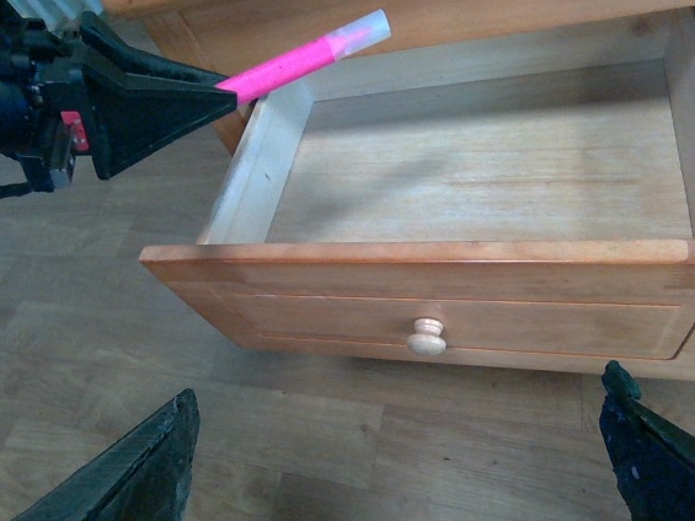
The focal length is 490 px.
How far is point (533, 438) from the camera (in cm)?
58.4
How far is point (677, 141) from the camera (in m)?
0.38
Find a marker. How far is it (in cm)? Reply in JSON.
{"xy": [306, 55], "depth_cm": 27.1}
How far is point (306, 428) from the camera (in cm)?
67.9
